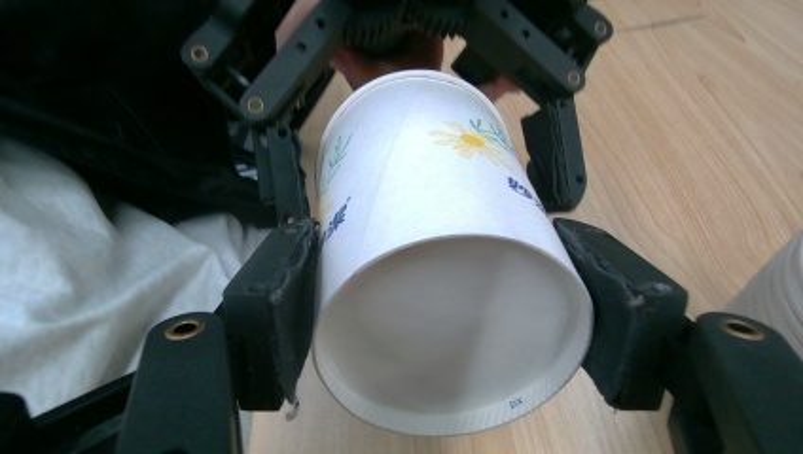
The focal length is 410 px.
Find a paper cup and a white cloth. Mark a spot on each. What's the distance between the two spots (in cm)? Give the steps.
Paper cup: at (453, 330), depth ≈ 7.5 cm
White cloth: at (107, 271), depth ≈ 24.8 cm
Gap in the image plane ≈ 18.8 cm
Depth gap = 24.8 − 7.5 = 17.3 cm
Total distance = √(gap in the image plane² + depth gap²) = √(18.8² + 17.3²) = 25.5 cm
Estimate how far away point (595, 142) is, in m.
0.306
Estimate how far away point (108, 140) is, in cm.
28.6
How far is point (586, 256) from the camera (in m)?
0.080
